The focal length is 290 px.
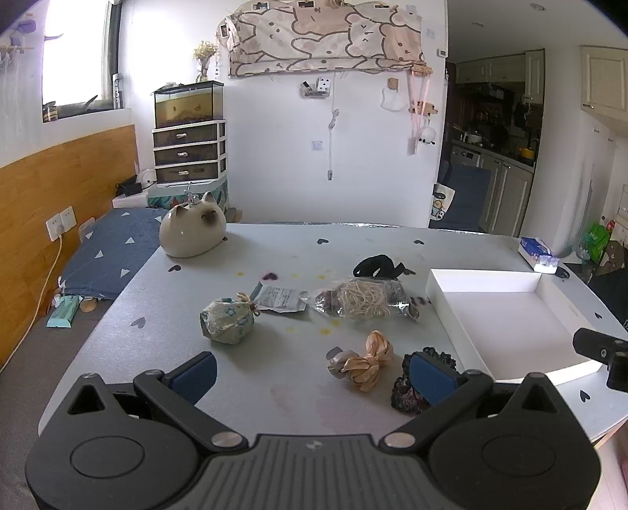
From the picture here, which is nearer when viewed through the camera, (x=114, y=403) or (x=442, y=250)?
(x=114, y=403)

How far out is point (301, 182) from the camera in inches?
59.23

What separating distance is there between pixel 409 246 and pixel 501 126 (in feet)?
10.262

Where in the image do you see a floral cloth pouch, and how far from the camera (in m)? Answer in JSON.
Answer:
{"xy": [227, 320], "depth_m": 0.397}

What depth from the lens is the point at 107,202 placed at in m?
1.127

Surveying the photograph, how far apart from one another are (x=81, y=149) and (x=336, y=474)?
1.443 metres

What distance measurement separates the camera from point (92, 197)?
3.303ft

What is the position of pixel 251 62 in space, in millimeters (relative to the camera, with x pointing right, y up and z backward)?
(-297, 1085, -1088)

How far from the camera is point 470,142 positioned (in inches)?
106.80

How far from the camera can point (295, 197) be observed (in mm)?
1548

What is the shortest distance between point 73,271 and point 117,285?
232 millimetres

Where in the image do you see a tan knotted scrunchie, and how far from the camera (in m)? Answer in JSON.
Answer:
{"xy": [367, 365], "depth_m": 0.353}

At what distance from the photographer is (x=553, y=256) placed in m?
0.605

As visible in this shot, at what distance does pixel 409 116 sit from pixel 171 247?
133.1 cm

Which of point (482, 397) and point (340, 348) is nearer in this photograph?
point (482, 397)

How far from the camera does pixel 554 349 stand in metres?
0.396

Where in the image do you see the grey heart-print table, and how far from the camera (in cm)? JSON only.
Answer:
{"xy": [165, 337], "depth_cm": 42.1}

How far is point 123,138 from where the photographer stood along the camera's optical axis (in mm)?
1164

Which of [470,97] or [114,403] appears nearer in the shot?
[114,403]

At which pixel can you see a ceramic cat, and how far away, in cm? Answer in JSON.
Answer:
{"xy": [192, 231], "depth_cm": 61.0}

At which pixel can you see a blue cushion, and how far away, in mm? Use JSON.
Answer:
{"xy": [110, 251], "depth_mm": 855}

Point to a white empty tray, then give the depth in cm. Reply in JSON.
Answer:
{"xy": [510, 314], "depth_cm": 48.3}

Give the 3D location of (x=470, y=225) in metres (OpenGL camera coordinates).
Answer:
(1.033, 0.398, -1.696)
